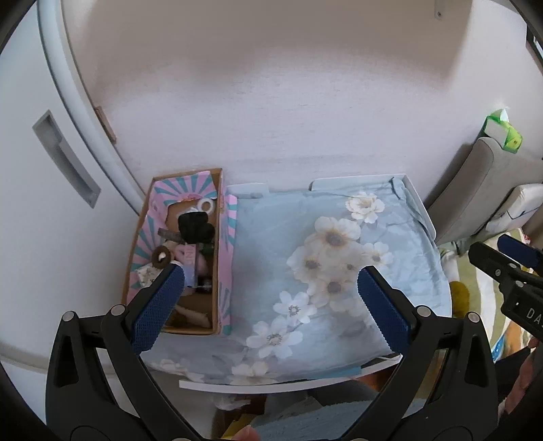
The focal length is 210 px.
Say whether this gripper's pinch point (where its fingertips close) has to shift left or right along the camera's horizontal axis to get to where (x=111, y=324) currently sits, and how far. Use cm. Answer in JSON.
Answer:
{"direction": "left", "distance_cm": 5.9}

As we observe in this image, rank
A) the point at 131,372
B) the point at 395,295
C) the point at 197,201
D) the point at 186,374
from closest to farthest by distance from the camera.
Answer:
1. the point at 131,372
2. the point at 395,295
3. the point at 186,374
4. the point at 197,201

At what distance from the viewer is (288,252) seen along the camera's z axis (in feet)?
1.492

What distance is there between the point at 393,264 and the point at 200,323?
0.429 m

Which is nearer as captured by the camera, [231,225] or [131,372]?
[131,372]

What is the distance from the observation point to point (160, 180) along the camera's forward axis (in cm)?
44.6

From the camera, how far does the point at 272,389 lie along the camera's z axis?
0.319m

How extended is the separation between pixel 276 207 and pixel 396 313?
0.452m

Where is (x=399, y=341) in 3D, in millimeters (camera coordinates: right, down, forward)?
(50, 46, 60)

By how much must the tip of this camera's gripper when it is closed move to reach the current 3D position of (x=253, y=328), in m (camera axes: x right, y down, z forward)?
(-0.034, 0.174, 0.245)

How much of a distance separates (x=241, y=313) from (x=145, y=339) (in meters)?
0.358

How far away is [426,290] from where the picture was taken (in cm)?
36.5

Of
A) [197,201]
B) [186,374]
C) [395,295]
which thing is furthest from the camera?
[197,201]

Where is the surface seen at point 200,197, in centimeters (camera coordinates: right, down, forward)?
(-17.9, -6.3, 50.8)

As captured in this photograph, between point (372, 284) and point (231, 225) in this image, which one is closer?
point (372, 284)

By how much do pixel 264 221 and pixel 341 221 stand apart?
18.4cm

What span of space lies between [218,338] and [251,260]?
0.606ft

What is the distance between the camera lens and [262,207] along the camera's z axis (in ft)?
1.678

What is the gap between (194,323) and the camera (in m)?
0.343

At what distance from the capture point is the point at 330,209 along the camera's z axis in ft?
1.631

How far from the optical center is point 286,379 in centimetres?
32.2

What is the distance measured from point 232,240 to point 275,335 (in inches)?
8.86

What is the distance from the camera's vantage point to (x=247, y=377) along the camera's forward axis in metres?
0.326

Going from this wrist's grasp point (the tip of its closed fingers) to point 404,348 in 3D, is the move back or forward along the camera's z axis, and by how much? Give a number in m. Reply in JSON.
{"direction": "back", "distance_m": 0.075}

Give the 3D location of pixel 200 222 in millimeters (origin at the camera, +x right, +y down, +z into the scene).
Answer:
(-137, -2, 395)

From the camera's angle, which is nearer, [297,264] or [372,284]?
[372,284]

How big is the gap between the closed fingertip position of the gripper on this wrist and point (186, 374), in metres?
0.382
